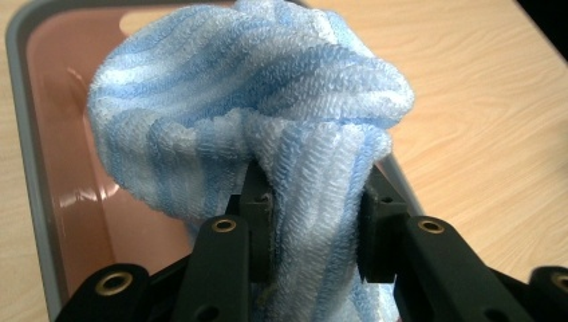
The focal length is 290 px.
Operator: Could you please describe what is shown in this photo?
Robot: A black two-fingered gripper is pinching a soft, blue-and-white striped cloth. Beneath the cloth is a shallow container with a brownish-pink inside and a grey rim, resting on a light wood-grain surface.
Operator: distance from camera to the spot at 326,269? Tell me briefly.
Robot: 8.1 cm or so.
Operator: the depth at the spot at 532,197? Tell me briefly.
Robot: About 35.1 cm.
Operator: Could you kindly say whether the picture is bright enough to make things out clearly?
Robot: Yes, the scene is bright enough to make out the main items clearly, though the image is a little soft.
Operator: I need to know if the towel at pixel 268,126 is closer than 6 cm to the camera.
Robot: no
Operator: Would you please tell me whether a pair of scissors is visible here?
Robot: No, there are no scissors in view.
